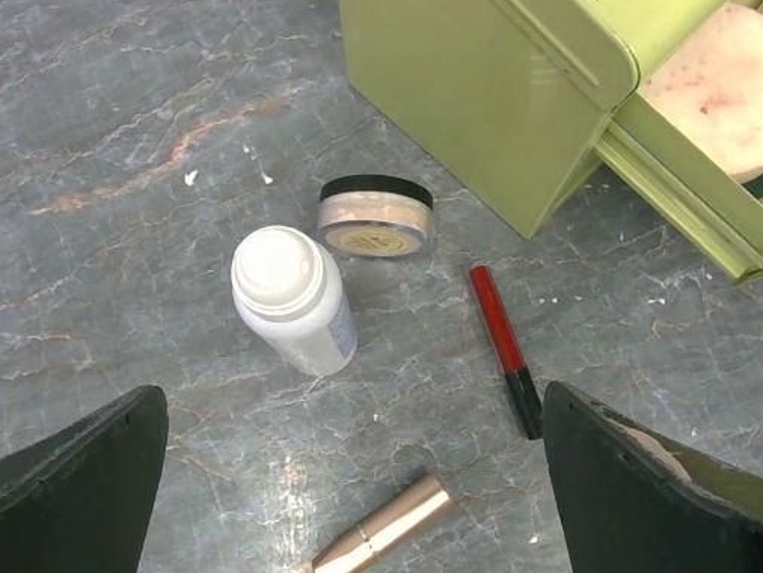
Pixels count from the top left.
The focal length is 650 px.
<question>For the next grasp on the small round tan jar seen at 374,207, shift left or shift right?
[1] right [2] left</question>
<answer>[1] right</answer>
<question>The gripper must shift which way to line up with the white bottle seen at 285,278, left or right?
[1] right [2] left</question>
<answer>[2] left</answer>
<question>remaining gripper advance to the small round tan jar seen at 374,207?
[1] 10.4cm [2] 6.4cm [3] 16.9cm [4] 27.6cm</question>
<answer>[3] 16.9cm</answer>
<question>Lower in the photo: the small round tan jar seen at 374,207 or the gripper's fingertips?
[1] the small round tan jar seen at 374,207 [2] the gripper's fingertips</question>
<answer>[2] the gripper's fingertips</answer>
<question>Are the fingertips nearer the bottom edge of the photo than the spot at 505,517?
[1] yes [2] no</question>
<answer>[2] no</answer>
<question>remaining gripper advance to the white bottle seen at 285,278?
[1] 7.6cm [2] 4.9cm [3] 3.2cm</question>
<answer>[1] 7.6cm</answer>
